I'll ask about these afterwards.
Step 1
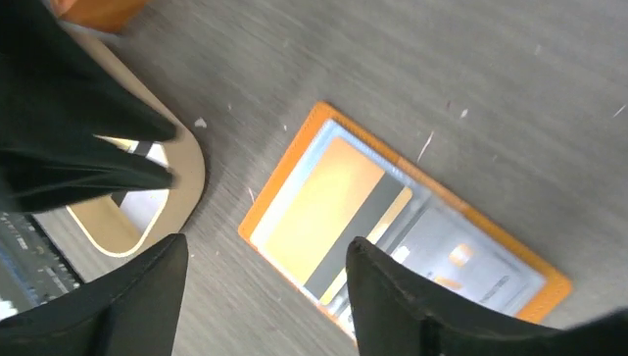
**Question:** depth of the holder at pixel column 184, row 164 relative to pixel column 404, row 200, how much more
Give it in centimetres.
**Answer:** 4.2 cm.

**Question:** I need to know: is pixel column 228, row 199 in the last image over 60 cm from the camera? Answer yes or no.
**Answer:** No.

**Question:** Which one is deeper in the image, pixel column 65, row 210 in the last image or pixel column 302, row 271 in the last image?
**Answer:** Pixel column 65, row 210 in the last image.

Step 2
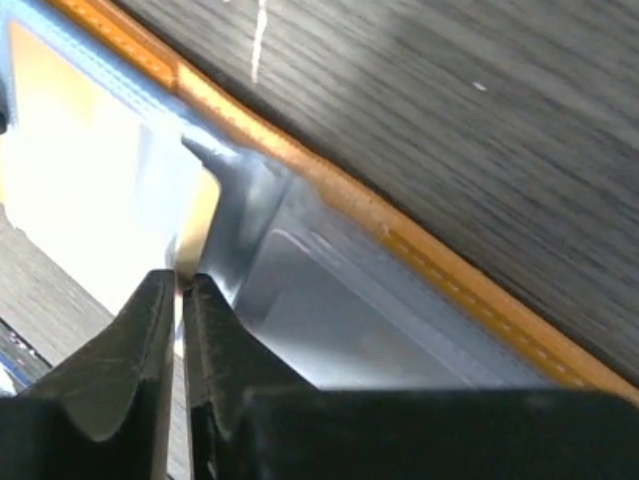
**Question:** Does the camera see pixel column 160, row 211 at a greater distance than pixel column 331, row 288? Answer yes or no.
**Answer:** Yes.

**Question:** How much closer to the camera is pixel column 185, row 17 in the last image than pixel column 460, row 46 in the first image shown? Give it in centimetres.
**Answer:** 11.6 cm.

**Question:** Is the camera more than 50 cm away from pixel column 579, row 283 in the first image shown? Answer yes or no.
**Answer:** No.

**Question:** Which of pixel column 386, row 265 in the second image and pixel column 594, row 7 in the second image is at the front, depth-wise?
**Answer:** Pixel column 594, row 7 in the second image.

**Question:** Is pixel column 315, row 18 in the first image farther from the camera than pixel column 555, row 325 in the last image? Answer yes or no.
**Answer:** Yes.

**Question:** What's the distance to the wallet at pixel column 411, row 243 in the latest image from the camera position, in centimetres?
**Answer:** 10.7 cm.

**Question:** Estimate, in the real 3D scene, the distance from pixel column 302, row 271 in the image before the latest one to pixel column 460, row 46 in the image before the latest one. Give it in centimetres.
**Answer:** 14.9 cm.

